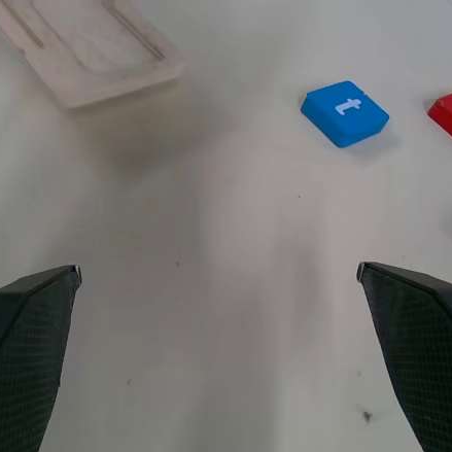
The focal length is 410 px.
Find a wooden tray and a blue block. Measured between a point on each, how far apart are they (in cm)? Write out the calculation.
Wooden tray: pixel (95, 50), depth ≈ 21.3 cm
Blue block: pixel (348, 117), depth ≈ 19.7 cm
Difference across the image ≈ 13.4 cm
Depth difference = 21.3 - 19.7 = 1.6 cm
Straight-line distance = √(difference across the image² + depth difference²) = √(13.4² + 1.6²) = 13.5 cm
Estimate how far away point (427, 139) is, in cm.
21.1
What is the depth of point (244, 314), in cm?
14.6
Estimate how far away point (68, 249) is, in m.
0.15
